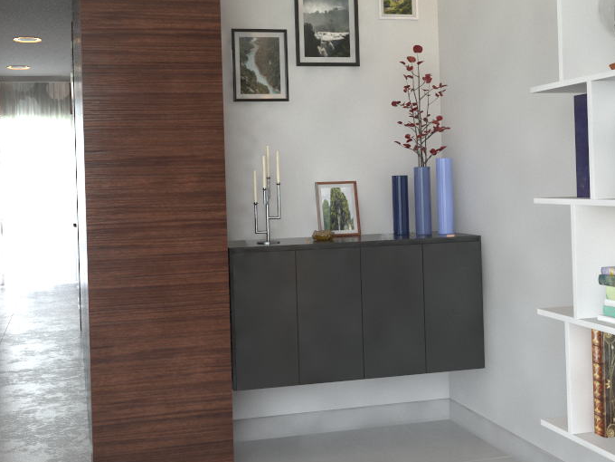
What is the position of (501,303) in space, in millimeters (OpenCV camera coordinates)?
(823, 303, 3485)

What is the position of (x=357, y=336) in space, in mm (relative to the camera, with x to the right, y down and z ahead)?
(210, 442, 3428)

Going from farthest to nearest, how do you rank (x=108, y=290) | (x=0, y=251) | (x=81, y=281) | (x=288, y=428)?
(x=0, y=251), (x=81, y=281), (x=288, y=428), (x=108, y=290)

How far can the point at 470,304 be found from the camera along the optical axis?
11.7 ft

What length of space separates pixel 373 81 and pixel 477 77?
0.51 metres

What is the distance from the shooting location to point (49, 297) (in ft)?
28.0

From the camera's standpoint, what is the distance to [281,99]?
3673 mm

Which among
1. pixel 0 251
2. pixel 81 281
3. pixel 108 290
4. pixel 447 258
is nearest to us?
pixel 108 290

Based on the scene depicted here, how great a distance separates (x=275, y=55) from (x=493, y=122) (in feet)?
3.37

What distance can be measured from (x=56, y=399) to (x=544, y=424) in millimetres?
2819

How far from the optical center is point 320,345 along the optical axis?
133 inches

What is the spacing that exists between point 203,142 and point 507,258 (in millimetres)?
1361

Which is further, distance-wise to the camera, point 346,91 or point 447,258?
point 346,91

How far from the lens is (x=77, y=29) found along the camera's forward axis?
144 inches

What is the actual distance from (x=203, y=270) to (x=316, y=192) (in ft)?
2.61

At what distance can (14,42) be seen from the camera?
7214 millimetres

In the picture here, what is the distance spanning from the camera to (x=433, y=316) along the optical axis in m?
3.53

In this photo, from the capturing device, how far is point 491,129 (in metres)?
3.47

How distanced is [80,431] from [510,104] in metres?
2.50

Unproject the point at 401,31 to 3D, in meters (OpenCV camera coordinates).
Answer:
(0.45, -0.96, 3.84)

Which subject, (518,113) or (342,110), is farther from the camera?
(342,110)

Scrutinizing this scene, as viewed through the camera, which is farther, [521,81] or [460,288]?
[460,288]

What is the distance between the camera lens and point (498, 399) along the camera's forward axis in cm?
356
